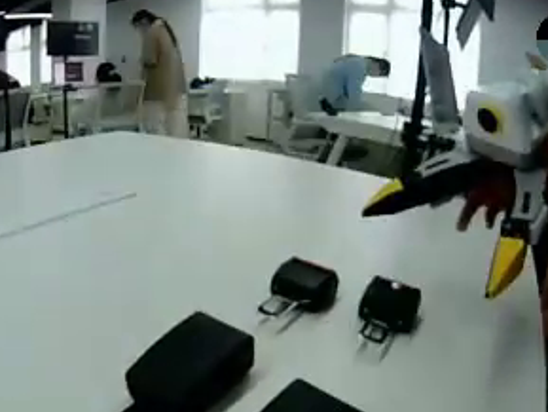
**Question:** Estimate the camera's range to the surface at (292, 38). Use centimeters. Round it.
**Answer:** 418 cm

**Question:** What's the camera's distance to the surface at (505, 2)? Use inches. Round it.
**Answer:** 113 in

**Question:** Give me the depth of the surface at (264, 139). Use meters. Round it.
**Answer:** 4.26 m

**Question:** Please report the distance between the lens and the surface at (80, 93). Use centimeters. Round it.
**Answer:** 282 cm

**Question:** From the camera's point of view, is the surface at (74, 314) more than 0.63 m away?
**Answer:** no

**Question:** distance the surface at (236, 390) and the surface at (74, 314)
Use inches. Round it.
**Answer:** 6 in

